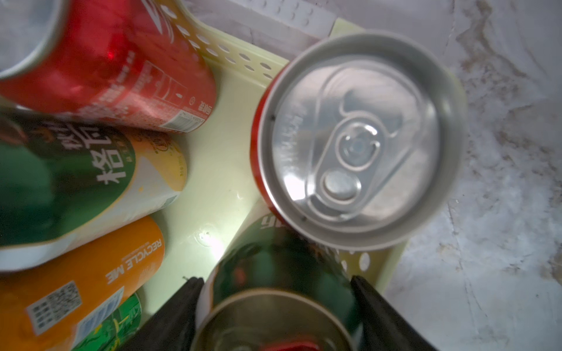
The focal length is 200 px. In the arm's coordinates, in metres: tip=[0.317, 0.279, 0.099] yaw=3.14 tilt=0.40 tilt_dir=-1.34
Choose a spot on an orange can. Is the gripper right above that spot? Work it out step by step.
Orange can: pixel (59, 297)
Going straight down, the gripper lands at: (287, 228)
Error right in the picture ≈ -0.107 m
Error up in the picture ≈ -0.006 m
Picture right, in the arm's axes = (cos(yaw), sin(yaw)) = (cos(3.14), sin(3.14)) = (-1.000, 0.002)
Picture up, in the arm's axes = (-sin(yaw), cos(yaw)) = (-0.002, -1.000)
Move = error right × picture right + error up × picture up = -0.107 × (-1.000, 0.002) + (-0.006) × (-0.002, -1.000) = (0.107, 0.006) m
New position = tip + move = (0.317, 0.279) + (0.107, 0.006) = (0.424, 0.285) m
Length of the move = √(0.107² + 0.006²) = 0.107 m
Lined up (within 0.02 m)? 0.107 ≥ 0.02, so no
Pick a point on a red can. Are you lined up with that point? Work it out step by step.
Red can: pixel (110, 66)
Going straight down, the gripper lands at: (287, 228)
Error right in the picture ≈ -0.059 m
Error up in the picture ≈ 0.088 m
Picture right, in the arm's axes = (cos(yaw), sin(yaw)) = (cos(3.14), sin(3.14)) = (-1.000, 0.002)
Picture up, in the arm's axes = (-sin(yaw), cos(yaw)) = (-0.002, -1.000)
Move = error right × picture right + error up × picture up = -0.059 × (-1.000, 0.002) + 0.088 × (-0.002, -1.000) = (0.059, -0.088) m
New position = tip + move = (0.317, 0.279) + (0.059, -0.088) = (0.376, 0.191) m
Length of the move = √(0.059² + (-0.088)²) = 0.106 m
Lined up (within 0.02 m)? 0.106 ≥ 0.02, so no
